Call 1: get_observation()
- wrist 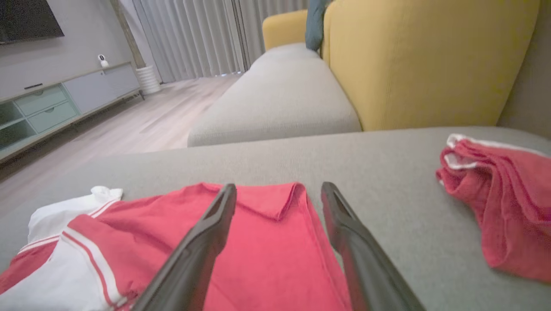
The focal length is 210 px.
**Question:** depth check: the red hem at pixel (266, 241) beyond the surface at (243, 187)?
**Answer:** No

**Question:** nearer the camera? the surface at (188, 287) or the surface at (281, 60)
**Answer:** surface at (188, 287)

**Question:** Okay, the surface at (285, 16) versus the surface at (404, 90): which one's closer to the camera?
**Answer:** surface at (404, 90)

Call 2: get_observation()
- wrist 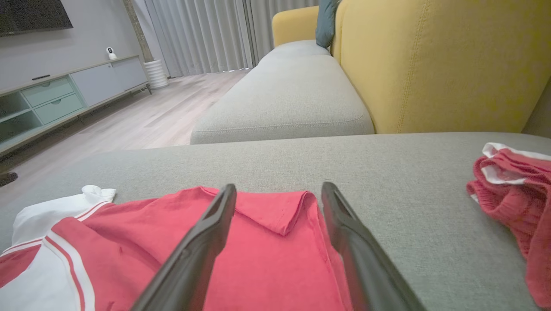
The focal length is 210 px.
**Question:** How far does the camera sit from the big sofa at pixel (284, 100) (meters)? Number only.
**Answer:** 0.663

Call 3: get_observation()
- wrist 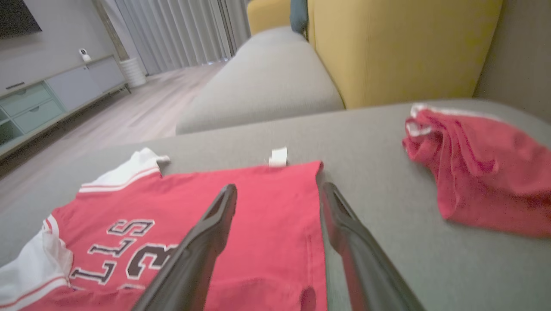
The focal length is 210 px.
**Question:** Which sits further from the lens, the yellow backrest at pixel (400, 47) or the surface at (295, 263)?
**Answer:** yellow backrest at pixel (400, 47)

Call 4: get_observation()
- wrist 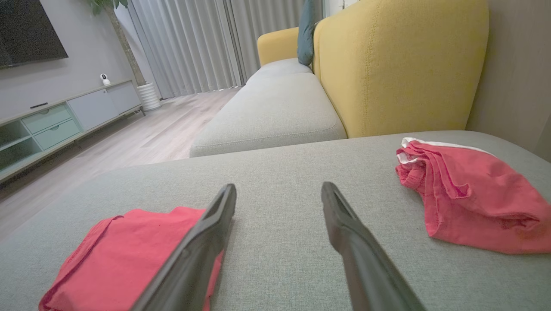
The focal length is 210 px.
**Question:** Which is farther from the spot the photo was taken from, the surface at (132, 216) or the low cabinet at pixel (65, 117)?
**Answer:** low cabinet at pixel (65, 117)

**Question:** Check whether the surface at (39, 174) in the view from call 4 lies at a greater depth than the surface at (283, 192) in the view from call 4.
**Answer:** Yes

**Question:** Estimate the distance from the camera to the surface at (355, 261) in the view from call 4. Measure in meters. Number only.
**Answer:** 0.069

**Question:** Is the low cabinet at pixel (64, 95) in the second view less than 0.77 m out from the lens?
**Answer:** No

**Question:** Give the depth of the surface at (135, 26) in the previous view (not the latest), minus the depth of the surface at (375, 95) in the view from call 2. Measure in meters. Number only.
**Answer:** 2.628

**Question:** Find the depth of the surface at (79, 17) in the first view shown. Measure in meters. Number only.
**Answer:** 2.277

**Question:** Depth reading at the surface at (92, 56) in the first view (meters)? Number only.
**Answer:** 2.454

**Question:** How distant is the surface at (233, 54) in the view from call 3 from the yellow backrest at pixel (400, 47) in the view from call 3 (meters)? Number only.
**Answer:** 3.474

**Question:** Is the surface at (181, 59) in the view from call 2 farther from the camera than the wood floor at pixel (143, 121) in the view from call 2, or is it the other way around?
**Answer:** surface at (181, 59) in the view from call 2

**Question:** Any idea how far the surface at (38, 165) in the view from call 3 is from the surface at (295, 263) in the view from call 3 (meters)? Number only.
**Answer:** 2.249

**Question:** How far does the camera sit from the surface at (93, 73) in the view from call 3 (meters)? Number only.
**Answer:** 2.228

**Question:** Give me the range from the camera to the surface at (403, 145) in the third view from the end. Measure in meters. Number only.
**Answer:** 0.347

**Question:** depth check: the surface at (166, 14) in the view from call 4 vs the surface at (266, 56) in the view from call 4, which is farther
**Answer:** surface at (166, 14) in the view from call 4

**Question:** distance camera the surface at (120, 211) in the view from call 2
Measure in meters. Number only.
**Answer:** 0.277

